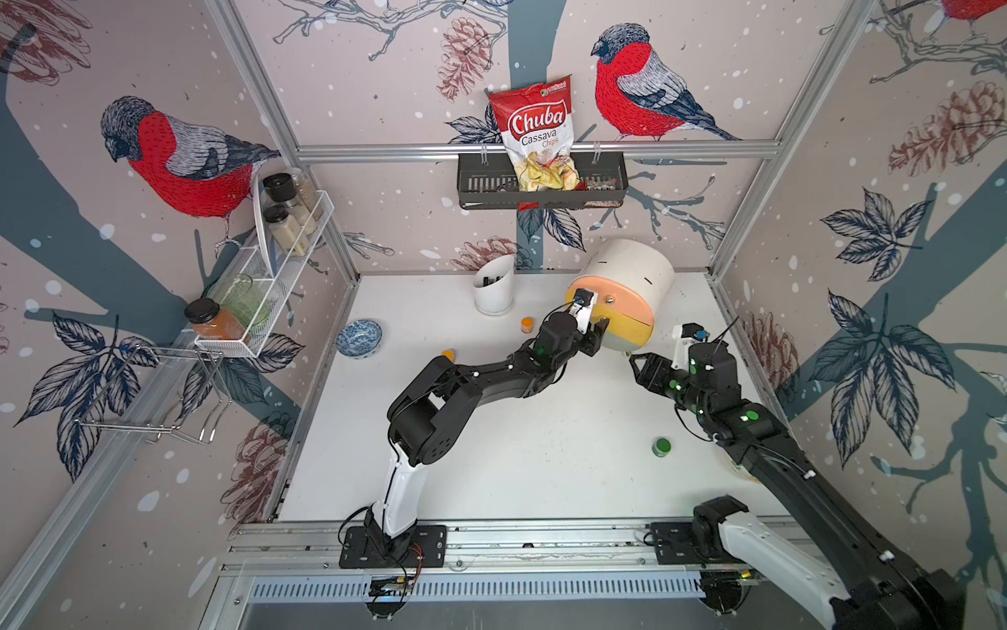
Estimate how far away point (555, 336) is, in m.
0.694
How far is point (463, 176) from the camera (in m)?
0.950
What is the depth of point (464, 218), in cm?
113.7
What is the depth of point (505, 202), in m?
0.925
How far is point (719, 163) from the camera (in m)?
1.011
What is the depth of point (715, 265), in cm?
123.7
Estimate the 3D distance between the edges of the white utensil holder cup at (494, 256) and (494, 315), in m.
0.168
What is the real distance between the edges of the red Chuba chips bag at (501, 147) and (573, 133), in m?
0.166
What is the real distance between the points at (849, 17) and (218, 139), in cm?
124.0
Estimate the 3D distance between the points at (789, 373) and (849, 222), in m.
0.386
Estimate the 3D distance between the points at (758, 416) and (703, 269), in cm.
80.4
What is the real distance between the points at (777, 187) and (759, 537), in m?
0.839
